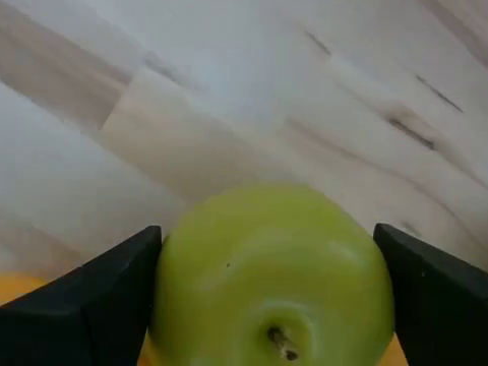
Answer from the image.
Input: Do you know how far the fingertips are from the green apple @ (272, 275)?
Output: Estimated at 32 millimeters.
